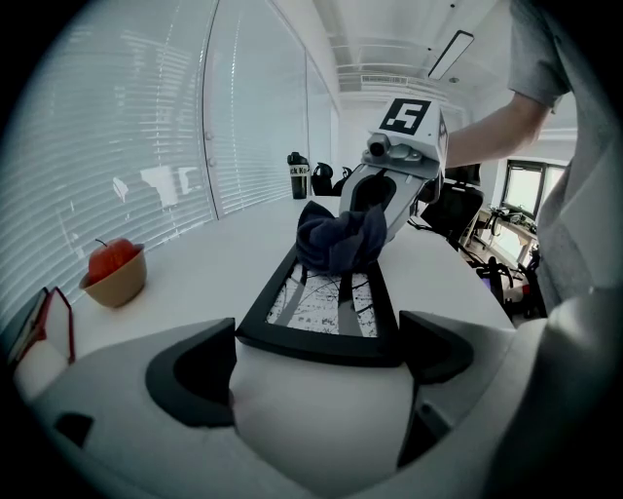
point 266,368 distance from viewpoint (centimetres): 8
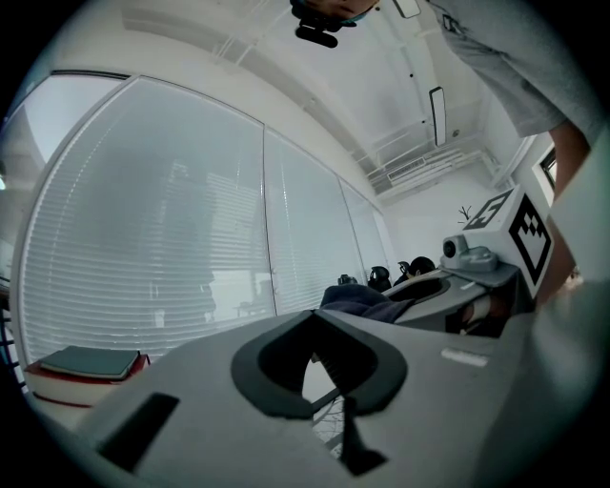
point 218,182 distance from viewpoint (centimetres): 61
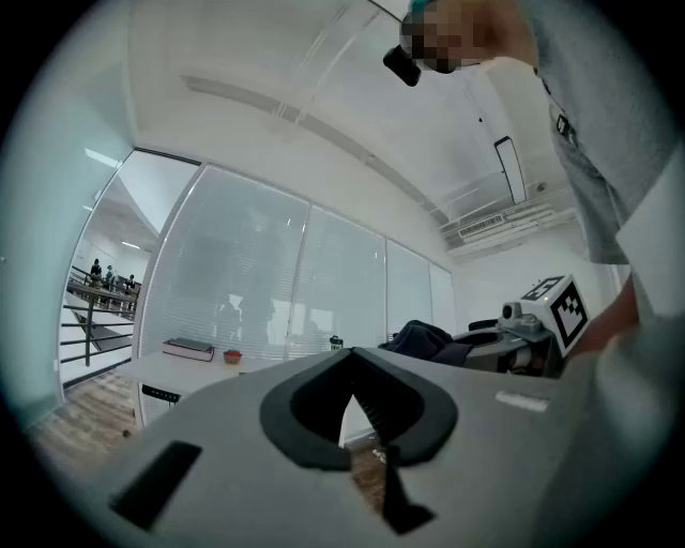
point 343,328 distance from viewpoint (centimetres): 149
